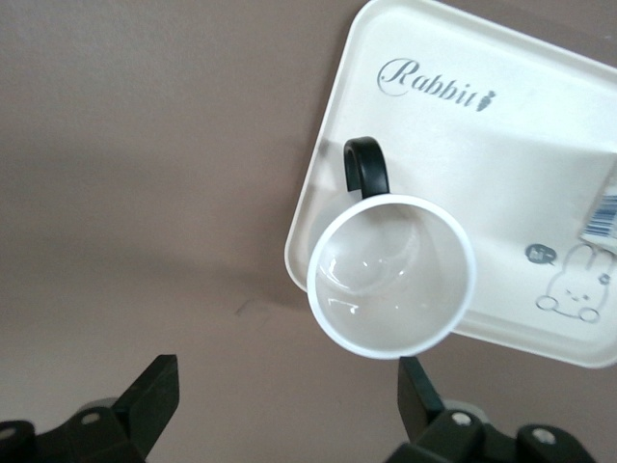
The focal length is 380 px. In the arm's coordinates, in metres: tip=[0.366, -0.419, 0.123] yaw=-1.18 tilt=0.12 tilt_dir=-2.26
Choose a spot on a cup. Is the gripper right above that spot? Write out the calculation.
Cup: at (391, 275)
Where the gripper would land: (288, 281)
Error right in the image ~ 0.081 m
Error up in the image ~ 0.003 m
Image right, in the arm's axes = (cos(yaw), sin(yaw)) = (cos(-1.18), sin(-1.18)) = (0.381, -0.925)
Image up, in the arm's axes = (-sin(yaw), cos(yaw)) = (0.925, 0.381)
Move = error right * image right + error up * image up = 0.081 * (0.381, -0.925) + 0.003 * (0.925, 0.381) = (0.034, -0.074) m
New position = tip + move = (0.366, -0.419) + (0.034, -0.074) = (0.400, -0.493) m
Length of the move = sqrt(0.034**2 + (-0.074)**2) = 0.081 m
Lined up (within 0.02 m)? 0.081 >= 0.02, so no
